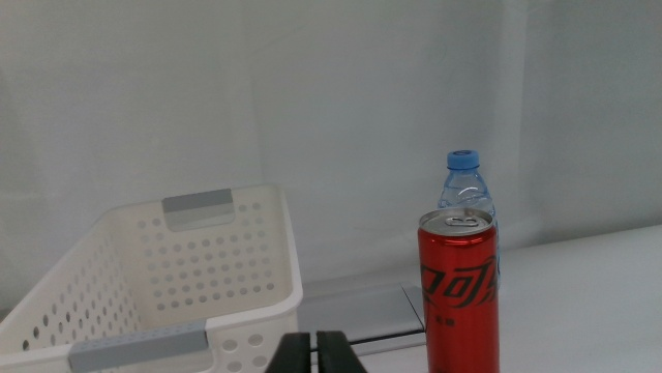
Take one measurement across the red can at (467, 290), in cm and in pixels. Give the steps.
Actual size ≈ 4.9 cm
Edges: (423, 292), (496, 289)
Apparent size = √((496 - 423)² + (292 - 289)²) = 73 px
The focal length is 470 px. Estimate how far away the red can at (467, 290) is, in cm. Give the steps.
Distance = focal length × actual size / apparent size = 470 × 4.9 / 73 = 31.5 cm
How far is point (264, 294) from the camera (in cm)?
51.8
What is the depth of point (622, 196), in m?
0.618
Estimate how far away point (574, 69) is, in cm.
54.7
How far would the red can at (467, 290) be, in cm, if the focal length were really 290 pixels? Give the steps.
Distance = focal length × actual size / apparent size = 290 × 4.9 / 73 = 19.5 cm
